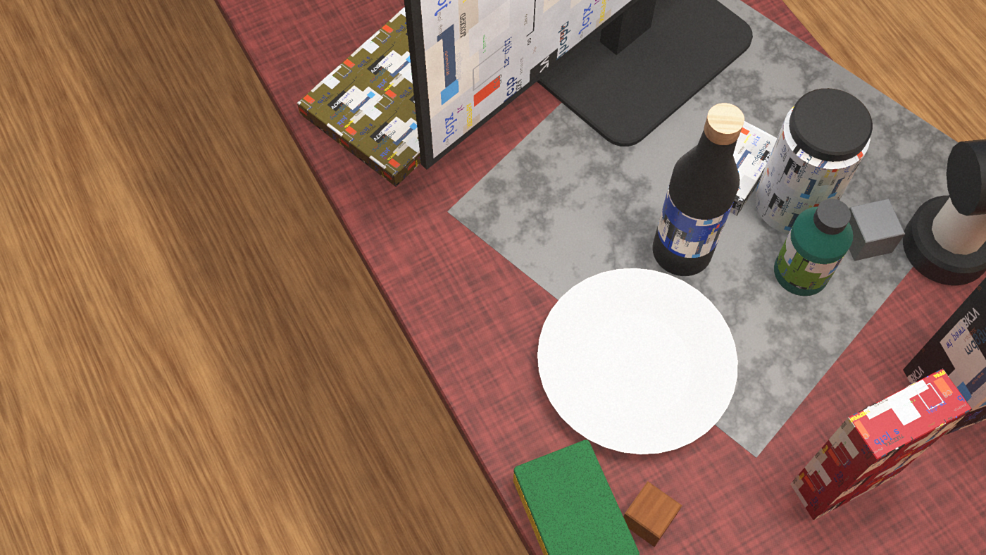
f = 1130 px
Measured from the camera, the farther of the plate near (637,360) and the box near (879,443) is the plate.
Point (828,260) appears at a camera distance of 1034 millimeters.
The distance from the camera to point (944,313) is 1096 millimeters.
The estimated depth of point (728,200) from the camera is 990 millimeters.
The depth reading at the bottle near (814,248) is 1028 millimeters.
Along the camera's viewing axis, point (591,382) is 1059 millimeters out.
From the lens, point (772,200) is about 1098 millimeters away.
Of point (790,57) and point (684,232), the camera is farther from point (790,57).
